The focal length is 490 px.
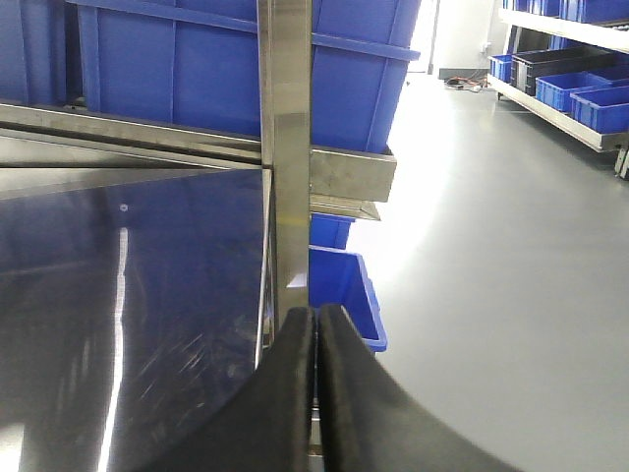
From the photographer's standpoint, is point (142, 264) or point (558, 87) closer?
point (142, 264)

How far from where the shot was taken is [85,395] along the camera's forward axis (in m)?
0.29

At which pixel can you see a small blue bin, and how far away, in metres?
[345,289], 1.293 metres

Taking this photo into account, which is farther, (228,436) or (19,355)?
(19,355)

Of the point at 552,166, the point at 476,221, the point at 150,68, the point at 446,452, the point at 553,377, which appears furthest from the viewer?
the point at 552,166

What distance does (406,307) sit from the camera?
1673mm

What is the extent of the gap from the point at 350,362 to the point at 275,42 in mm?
550

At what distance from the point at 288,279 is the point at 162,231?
0.919 feet

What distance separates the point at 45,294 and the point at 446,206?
2201 mm

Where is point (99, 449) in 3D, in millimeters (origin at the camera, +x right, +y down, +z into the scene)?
(-114, 122, 261)

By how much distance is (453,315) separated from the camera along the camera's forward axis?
64.69 inches

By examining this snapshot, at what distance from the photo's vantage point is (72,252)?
445mm

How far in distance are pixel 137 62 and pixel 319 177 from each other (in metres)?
0.30

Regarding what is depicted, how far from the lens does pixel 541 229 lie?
2.23m

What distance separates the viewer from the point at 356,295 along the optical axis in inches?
47.11

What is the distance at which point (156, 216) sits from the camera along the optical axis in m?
0.52

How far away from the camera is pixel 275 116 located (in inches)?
24.57

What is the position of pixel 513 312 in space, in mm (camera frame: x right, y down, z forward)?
(681, 312, 1671)
